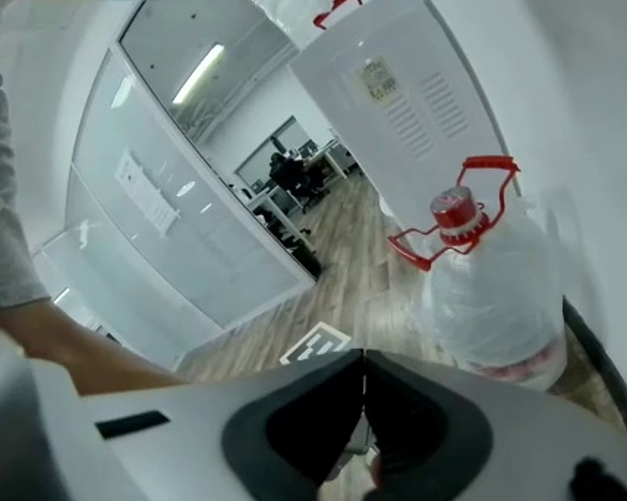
Operator: Which object lies further away from the lens, the surface at (302, 166) or the surface at (229, 276)?
1: the surface at (302, 166) 2: the surface at (229, 276)
Robot: 1
Operator: Out of the surface at (369, 210) and the surface at (424, 157), which one is the farther away?
1: the surface at (369, 210) 2: the surface at (424, 157)
Robot: 1
Operator: Please report the distance between the lens and the surface at (487, 236).
1: 0.23 m 2: 0.46 m 3: 0.11 m
Robot: 1
Operator: farther from camera: the surface at (347, 107) than the surface at (210, 298)?
1: Yes 2: No
Robot: 2
Operator: Please give distance of the surface at (302, 166) from the surface at (229, 276).
1: 8.02 m 2: 3.83 m 3: 2.64 m 4: 5.54 m
Robot: 3
Operator: Measure the surface at (210, 298) to the surface at (487, 236), straight line.
1: 1.00 m 2: 2.20 m
Robot: 2
